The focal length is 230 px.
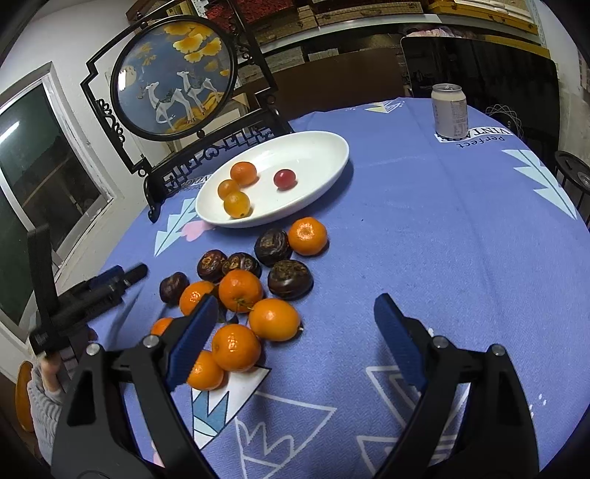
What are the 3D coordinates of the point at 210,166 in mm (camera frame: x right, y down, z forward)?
(-207, -164, 510)

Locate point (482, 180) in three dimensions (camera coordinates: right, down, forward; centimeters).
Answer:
(23.6, -6.7, 20.7)

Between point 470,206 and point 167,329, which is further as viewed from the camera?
point 470,206

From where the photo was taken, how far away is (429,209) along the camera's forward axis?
21.4 centimetres

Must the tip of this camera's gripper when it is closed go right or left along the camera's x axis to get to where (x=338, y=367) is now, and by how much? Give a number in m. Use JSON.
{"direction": "right", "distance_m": 0.030}

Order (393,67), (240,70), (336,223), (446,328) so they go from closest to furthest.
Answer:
(446,328) < (336,223) < (393,67) < (240,70)

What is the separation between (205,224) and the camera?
1.146ft

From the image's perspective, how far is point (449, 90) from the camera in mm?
241

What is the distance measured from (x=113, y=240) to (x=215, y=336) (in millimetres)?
1347

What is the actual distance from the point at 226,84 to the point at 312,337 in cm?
49.4

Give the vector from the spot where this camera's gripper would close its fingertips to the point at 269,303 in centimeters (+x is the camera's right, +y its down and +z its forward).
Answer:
(-2.1, 1.8, 4.0)

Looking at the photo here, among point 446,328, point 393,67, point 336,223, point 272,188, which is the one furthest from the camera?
point 393,67

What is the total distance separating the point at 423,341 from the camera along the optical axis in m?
0.070

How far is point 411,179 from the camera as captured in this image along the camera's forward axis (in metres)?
0.257

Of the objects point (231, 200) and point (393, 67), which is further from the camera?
point (393, 67)

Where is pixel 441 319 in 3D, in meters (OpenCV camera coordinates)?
(0.110, 0.065, 0.136)

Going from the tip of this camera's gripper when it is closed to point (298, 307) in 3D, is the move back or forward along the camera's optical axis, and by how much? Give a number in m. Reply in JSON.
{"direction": "forward", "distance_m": 0.063}

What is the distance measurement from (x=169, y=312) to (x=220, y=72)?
1.524ft

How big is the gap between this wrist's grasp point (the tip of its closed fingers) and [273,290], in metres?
0.068

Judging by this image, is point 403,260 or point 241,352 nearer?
point 241,352

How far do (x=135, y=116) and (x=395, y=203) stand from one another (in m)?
0.551

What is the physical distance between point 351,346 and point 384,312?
6.9cm

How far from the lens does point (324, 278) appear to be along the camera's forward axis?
205mm

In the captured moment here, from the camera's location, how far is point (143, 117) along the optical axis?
1.243ft

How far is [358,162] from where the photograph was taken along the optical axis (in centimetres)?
32.7

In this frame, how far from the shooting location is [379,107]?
474 mm

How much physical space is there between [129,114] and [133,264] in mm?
340
